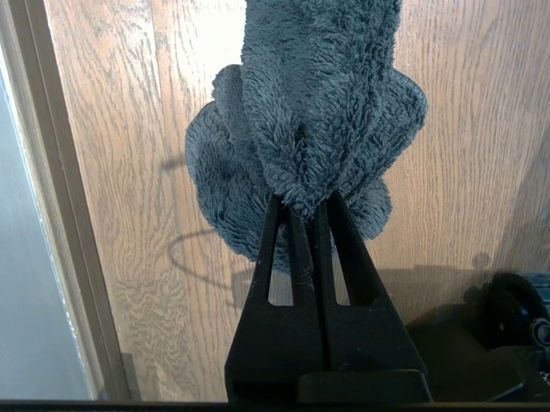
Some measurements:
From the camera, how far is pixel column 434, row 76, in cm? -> 46.3 centimeters
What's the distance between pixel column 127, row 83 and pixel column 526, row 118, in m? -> 0.509 meters
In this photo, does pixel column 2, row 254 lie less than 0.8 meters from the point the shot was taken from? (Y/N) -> Y
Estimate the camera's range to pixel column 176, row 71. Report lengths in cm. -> 46.1 centimeters
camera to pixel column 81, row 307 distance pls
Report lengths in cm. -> 52.9 centimeters
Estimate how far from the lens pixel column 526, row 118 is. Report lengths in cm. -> 48.3 centimeters
